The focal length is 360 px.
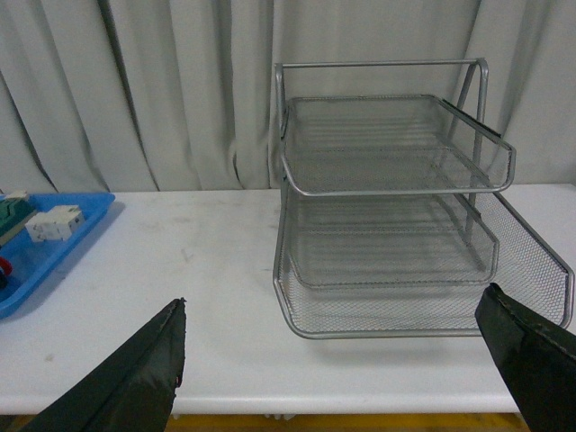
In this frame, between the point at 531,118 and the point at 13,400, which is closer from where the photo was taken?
the point at 13,400

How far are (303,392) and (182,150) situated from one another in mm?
516

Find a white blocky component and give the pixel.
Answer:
(54, 222)

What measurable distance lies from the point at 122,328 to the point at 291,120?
0.439m

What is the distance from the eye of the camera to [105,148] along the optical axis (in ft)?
2.276

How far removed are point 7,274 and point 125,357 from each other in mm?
607

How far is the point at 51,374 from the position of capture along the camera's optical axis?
0.392 metres

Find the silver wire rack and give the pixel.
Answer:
(387,179)

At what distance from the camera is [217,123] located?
0.664 m

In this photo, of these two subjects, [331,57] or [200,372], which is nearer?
[200,372]

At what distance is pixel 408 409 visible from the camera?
0.346m

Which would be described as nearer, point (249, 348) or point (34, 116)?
point (249, 348)

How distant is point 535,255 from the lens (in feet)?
1.084

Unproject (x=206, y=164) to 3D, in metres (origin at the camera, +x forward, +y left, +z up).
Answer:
(0.713, 0.163, 0.112)

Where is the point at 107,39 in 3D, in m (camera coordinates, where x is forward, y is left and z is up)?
(0.594, 0.303, 0.303)

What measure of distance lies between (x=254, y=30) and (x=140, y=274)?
1.392ft

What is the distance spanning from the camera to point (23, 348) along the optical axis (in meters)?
0.424

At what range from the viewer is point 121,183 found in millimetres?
749

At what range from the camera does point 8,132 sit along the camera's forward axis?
26.49 inches
